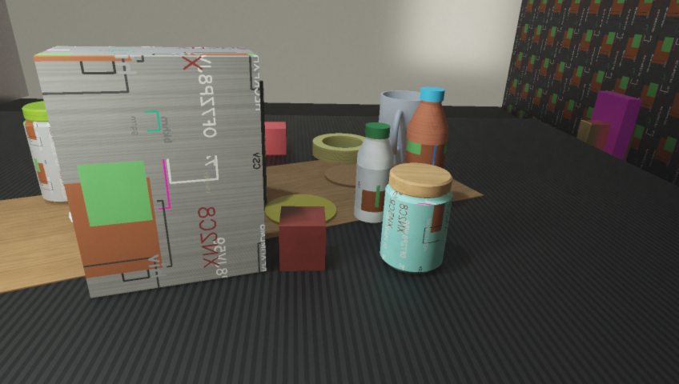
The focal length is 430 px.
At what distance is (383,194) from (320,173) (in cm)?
19.1

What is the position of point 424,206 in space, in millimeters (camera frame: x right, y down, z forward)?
(82, 14, 411)

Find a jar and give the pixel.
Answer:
(415,217)

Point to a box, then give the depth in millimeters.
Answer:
[158,162], 362 millimeters

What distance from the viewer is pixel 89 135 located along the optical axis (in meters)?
0.34

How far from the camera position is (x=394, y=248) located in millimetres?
440

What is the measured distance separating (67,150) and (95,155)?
0.02 metres

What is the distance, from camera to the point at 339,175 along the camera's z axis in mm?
684

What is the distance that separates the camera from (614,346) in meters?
0.36

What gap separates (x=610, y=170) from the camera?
0.78 m

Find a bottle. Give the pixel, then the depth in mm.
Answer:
(373, 173), 521 mm

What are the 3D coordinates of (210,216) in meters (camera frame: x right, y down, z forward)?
(-0.119, 0.023, 0.396)

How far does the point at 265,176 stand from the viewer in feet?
1.88

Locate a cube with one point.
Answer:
(275, 138)

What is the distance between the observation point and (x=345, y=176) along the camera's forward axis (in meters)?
0.68

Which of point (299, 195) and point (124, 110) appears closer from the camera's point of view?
point (124, 110)

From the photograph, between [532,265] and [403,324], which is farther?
[532,265]

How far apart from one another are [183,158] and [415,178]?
214mm

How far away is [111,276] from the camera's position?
387 millimetres

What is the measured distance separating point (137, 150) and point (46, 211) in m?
0.28

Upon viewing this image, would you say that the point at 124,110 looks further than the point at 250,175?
No
